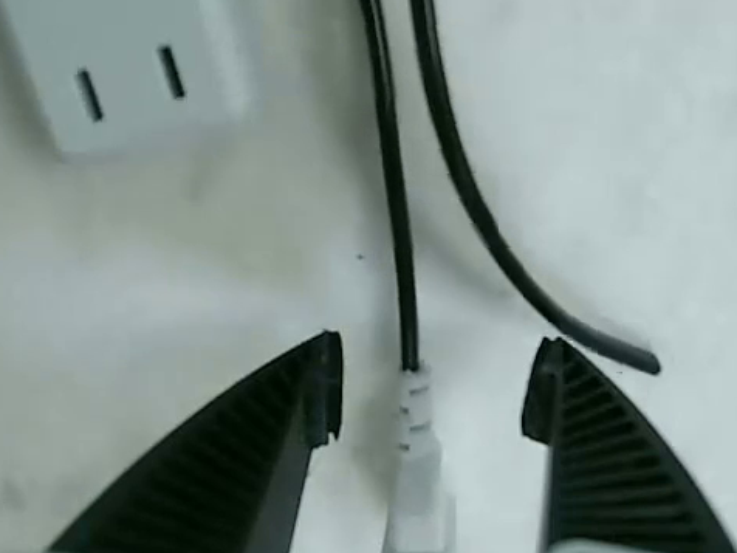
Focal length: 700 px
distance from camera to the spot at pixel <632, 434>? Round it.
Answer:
Roughly 10 centimetres
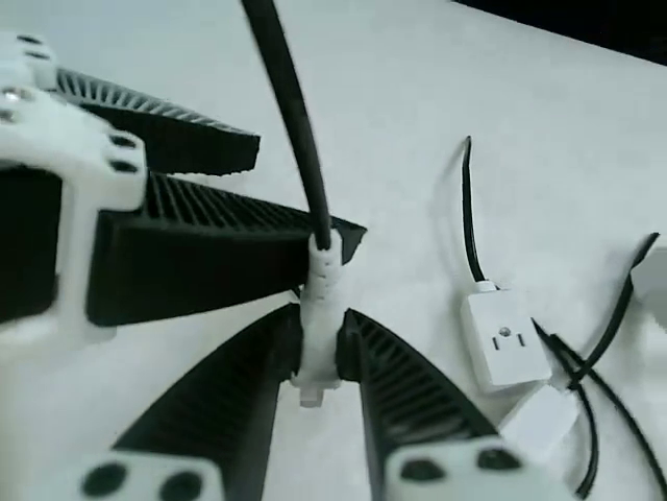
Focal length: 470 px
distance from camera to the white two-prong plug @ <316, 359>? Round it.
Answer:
Roughly 13 centimetres
